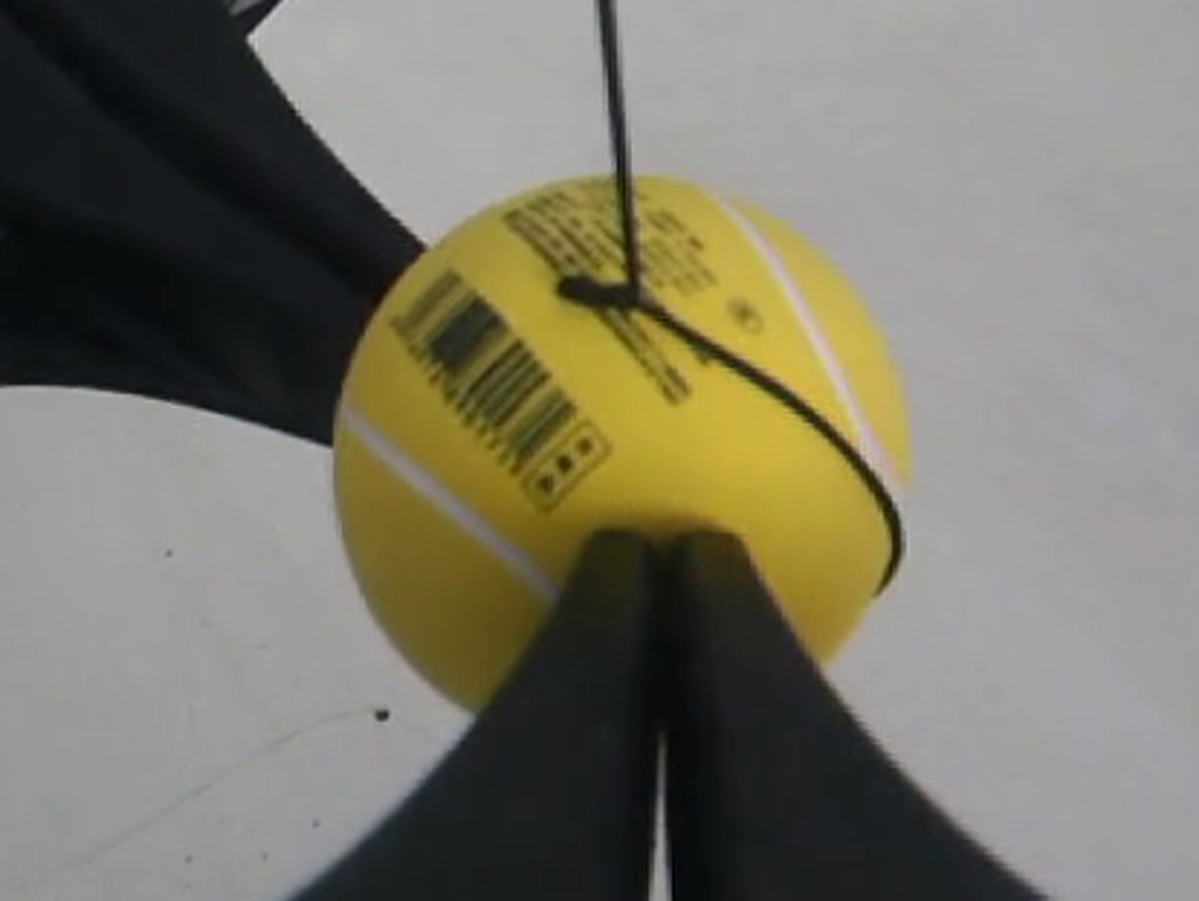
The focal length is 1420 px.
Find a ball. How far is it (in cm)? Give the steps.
Pixel: (516, 424)
Endpoints: (335, 471), (900, 391)
Size in pixels = √((900 − 335)² + (471 − 391)²) = 571 px
Actual size ≈ 5.1 cm
Depth = focal length × actual size / size in pixels = 1420 × 5.1 / 571 = 12.7 cm
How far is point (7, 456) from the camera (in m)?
0.426
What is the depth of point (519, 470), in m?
0.117
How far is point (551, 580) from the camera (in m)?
0.116
